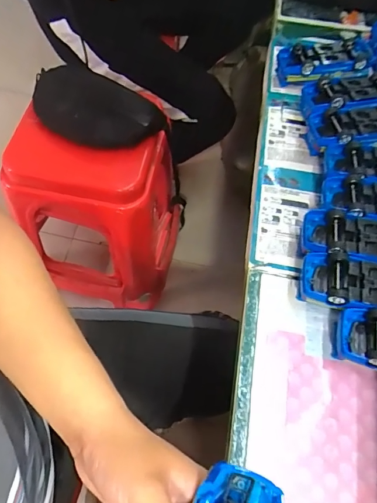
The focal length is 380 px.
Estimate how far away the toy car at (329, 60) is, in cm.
60.7
